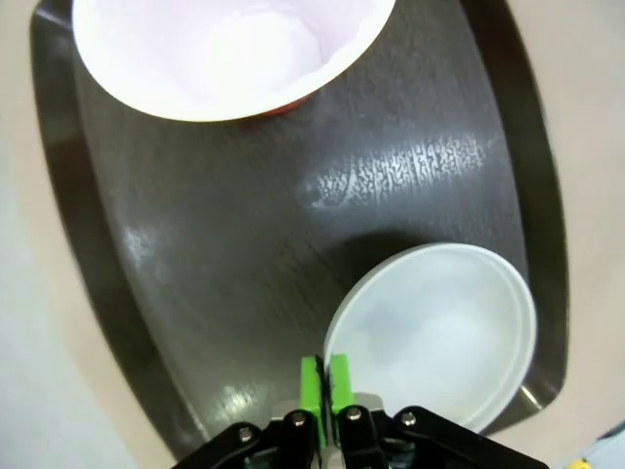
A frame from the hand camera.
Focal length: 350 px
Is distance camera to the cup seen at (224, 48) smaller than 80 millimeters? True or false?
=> false
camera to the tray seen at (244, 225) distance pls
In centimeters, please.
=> 19.9 centimeters
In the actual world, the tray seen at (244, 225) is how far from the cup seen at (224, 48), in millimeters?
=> 104 millimeters
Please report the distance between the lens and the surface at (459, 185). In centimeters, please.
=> 19.6 centimeters
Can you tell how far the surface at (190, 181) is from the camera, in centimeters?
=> 19.3 centimeters
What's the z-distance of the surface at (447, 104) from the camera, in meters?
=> 0.187 meters
